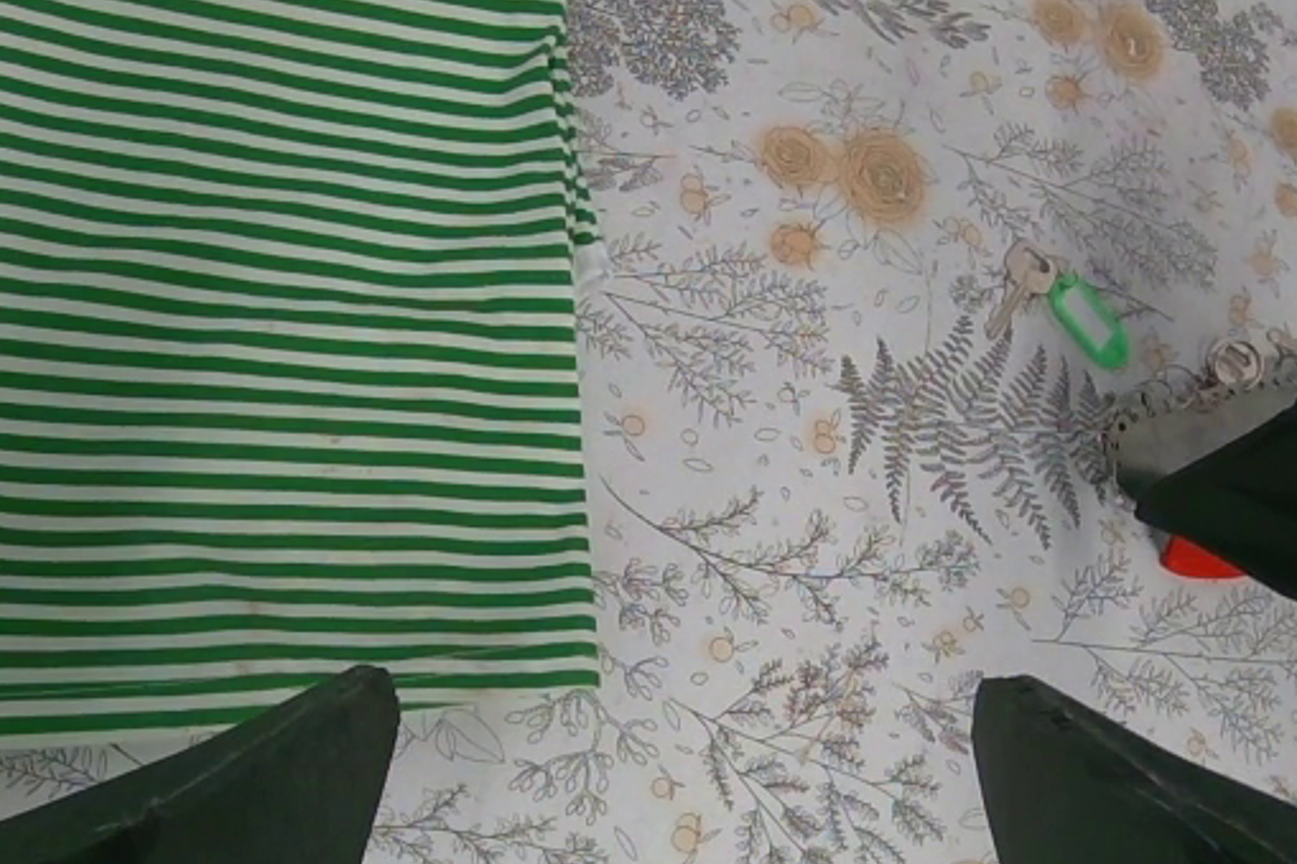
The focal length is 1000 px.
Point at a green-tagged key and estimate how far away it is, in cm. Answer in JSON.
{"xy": [1081, 312], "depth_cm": 44.4}
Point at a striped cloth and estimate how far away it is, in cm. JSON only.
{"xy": [266, 401], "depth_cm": 32.1}
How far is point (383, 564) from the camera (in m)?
0.324
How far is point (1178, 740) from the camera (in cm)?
42.9
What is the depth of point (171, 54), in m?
0.326
